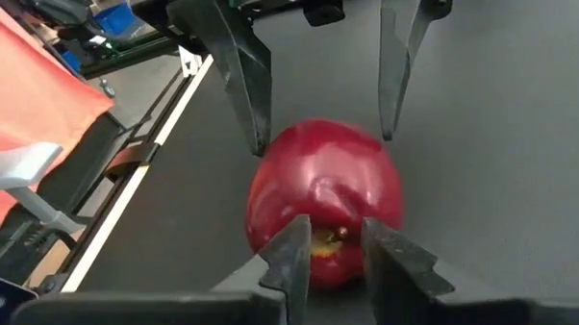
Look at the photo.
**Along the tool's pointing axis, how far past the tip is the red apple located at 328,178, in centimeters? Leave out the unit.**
1.7

